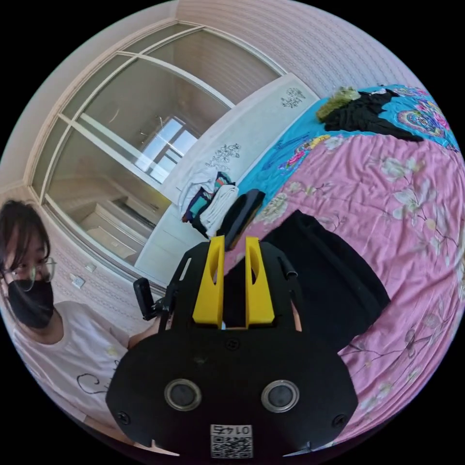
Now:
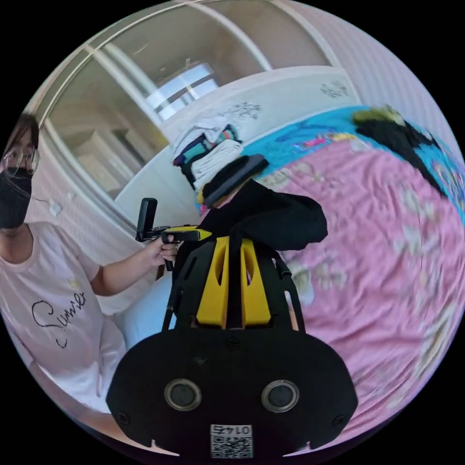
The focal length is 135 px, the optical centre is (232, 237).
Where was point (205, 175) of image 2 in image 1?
[214, 223]
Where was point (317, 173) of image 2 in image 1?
[308, 186]
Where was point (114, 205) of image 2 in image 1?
[135, 270]
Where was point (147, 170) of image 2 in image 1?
[158, 231]
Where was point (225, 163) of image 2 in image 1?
[228, 208]
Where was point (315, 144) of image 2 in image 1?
[296, 159]
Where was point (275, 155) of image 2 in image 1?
[267, 183]
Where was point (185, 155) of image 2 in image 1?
[191, 210]
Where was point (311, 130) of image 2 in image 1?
[288, 147]
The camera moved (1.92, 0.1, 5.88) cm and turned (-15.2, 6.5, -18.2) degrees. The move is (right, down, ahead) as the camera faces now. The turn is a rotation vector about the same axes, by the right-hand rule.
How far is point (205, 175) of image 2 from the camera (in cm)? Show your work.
Same point in image 1: (214, 223)
Lens distortion: too large to triangulate
Depth by eye ≈ 64.9 cm
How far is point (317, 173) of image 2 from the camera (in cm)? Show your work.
Same point in image 1: (308, 186)
Lens distortion: too large to triangulate
Depth by eye ≈ 42.7 cm
